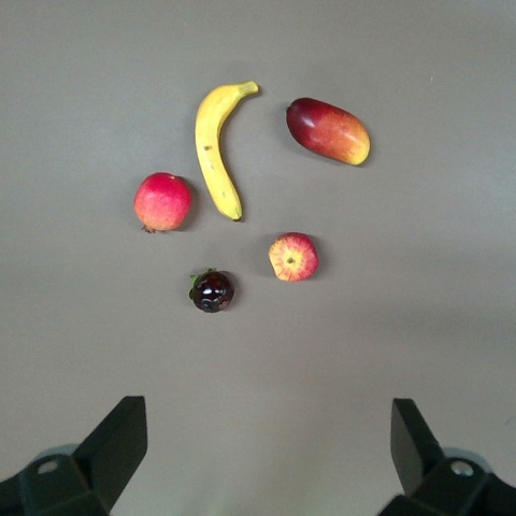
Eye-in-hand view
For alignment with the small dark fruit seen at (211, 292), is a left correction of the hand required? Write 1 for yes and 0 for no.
1
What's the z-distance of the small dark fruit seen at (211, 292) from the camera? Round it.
59 cm
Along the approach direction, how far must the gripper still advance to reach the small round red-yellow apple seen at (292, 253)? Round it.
40 cm
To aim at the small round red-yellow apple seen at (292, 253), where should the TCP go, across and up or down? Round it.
1 cm to the right; 4 cm up
